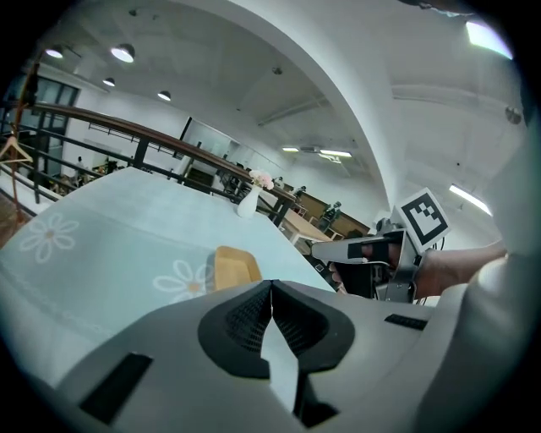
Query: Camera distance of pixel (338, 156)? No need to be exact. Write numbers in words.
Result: Twelve feet.
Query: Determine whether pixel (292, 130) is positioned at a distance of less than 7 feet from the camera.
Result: No.
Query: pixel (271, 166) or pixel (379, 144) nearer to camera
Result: Pixel (379, 144).
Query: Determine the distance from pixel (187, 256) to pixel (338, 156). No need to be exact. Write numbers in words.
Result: Fifteen feet.
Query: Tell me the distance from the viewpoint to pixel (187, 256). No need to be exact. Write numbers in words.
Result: One foot.
